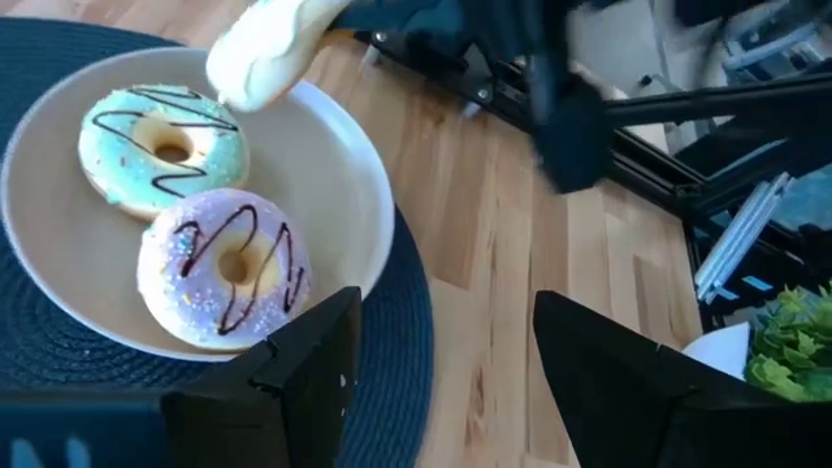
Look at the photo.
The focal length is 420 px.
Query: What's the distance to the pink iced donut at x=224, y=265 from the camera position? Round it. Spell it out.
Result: twenty-one centimetres
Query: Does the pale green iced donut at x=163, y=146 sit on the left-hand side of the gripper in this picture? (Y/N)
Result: Y
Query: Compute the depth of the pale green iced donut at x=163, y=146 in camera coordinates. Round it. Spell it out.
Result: twenty-three centimetres
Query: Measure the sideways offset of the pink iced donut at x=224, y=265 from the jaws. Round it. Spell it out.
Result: left by eleven centimetres
